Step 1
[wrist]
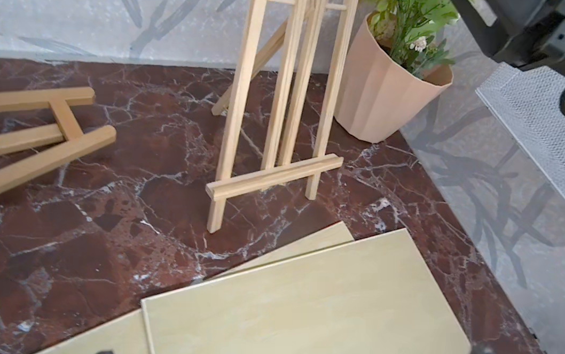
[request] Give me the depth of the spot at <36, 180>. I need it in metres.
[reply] It's about 0.440 m away.
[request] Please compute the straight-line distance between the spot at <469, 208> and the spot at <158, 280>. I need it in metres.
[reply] roughly 0.680 m
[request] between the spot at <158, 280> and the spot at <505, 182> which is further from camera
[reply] That would be the spot at <505, 182>.
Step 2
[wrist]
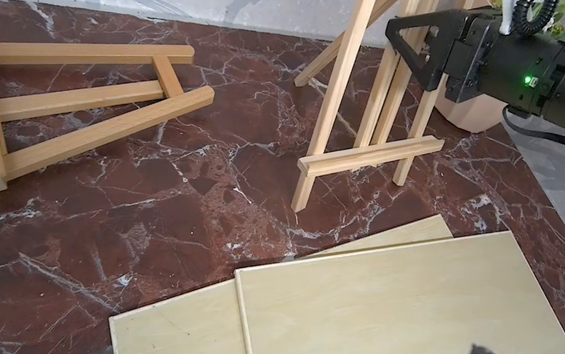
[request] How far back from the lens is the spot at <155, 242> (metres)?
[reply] Its depth is about 0.378 m.
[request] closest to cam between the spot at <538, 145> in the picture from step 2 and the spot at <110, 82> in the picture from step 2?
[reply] The closer one is the spot at <110, 82> in the picture from step 2.
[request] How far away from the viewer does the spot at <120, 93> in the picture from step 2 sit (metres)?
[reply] 0.429 m from the camera.
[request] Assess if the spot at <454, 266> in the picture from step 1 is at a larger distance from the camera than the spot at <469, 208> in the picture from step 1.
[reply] No
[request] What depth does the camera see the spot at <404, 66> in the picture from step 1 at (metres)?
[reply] About 0.718 m from the camera.
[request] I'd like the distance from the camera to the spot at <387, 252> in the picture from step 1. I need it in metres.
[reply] Maybe 0.606 m.
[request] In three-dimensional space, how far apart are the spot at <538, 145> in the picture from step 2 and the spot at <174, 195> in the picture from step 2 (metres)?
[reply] Best guess: 0.755 m.
